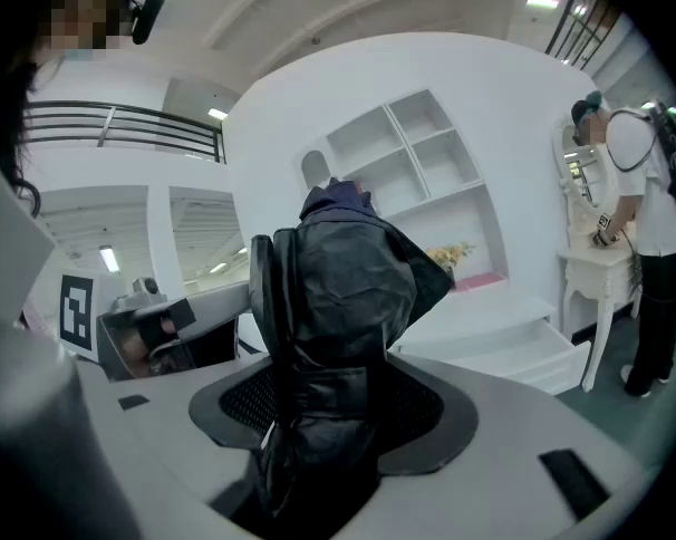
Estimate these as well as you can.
farther object (the spot at (230,215) | the spot at (368,253)) = the spot at (230,215)
the spot at (285,190) depth (from camera) = 139 centimeters
depth at the umbrella @ (339,295) = 9 centimeters
the spot at (219,184) z distance from camera = 160 centimeters
the spot at (235,143) depth = 160 centimeters
the umbrella @ (339,295) to the spot at (230,215) straight line = 282 centimeters
closer to viewer the spot at (324,161) vs the spot at (382,311) = the spot at (382,311)
